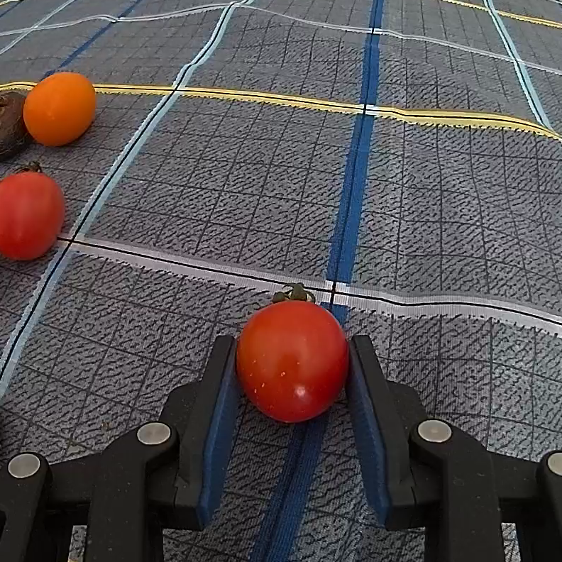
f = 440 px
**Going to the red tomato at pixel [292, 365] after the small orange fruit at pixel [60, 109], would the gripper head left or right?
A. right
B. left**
A

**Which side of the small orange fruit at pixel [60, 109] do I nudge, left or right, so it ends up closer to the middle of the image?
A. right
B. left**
B

